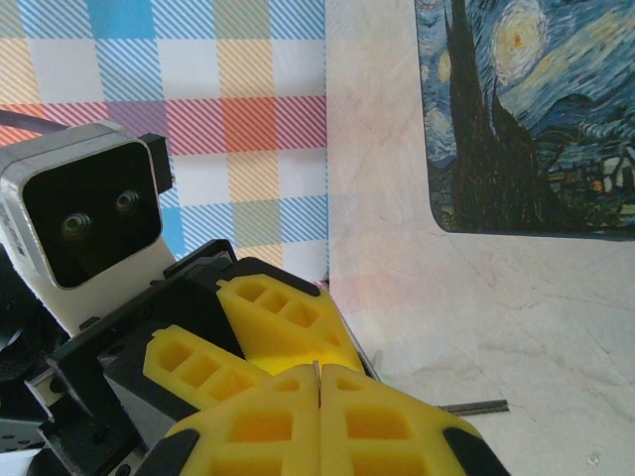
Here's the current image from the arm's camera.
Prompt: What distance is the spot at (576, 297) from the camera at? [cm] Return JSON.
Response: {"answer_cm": 19.5}

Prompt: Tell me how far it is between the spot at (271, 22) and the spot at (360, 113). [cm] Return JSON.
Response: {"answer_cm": 26.5}

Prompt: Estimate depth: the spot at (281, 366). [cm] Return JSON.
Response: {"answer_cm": 14.5}

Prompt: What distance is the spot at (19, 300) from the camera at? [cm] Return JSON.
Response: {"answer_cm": 17.3}

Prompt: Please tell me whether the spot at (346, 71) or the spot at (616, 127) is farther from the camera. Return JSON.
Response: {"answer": "spot at (346, 71)"}

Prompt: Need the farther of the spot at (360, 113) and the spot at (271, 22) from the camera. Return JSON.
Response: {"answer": "spot at (271, 22)"}

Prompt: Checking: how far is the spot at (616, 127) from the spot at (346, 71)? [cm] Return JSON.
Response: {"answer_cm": 45.3}

